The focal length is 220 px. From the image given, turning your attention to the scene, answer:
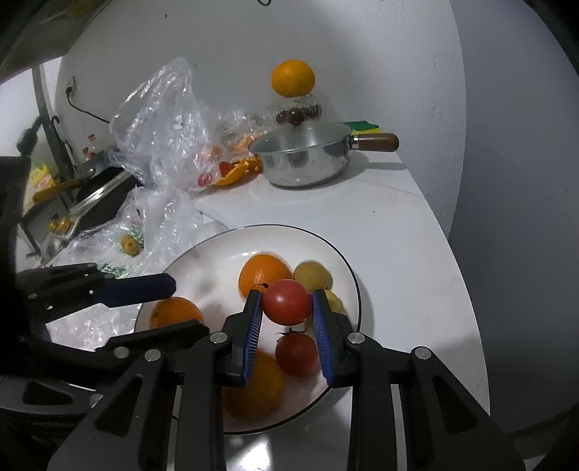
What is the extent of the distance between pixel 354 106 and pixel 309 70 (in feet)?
0.577

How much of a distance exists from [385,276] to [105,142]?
1090 mm

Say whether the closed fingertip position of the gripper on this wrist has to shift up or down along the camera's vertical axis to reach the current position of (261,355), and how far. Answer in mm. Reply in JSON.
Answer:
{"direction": "down", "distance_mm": 27}

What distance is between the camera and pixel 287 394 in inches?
4.13

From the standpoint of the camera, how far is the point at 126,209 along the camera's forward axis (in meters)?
0.334

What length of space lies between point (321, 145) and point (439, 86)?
0.467 metres

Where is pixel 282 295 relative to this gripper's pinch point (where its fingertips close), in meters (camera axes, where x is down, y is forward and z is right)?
(-0.007, -0.018, -0.003)

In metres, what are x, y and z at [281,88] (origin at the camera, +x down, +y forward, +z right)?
(-0.313, 0.396, -0.010)

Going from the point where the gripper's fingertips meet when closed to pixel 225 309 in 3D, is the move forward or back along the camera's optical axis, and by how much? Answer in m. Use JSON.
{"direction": "forward", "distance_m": 0.046}

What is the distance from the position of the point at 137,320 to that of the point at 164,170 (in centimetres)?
30.4

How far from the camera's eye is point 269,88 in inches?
19.69

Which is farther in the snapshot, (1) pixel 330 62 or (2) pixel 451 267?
(1) pixel 330 62

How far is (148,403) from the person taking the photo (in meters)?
0.042

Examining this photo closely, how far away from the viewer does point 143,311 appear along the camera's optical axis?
158mm

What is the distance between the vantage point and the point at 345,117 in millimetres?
514

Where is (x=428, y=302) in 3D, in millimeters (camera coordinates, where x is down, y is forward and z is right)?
(51, 143, 111)

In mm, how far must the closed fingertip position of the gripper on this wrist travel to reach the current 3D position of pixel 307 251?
64

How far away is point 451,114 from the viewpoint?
417 mm

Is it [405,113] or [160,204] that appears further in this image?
[405,113]

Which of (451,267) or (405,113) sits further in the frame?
(405,113)

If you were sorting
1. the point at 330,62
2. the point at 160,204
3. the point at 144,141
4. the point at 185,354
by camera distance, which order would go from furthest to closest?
the point at 330,62, the point at 144,141, the point at 160,204, the point at 185,354

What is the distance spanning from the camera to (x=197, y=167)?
1.206 ft

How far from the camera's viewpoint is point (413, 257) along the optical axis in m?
0.181

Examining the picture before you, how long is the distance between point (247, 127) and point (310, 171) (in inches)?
8.95

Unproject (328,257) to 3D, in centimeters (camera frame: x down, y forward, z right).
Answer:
(1.5, 16.9, 3.2)

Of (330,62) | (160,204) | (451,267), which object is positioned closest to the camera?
(451,267)

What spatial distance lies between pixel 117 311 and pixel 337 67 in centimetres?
65.4
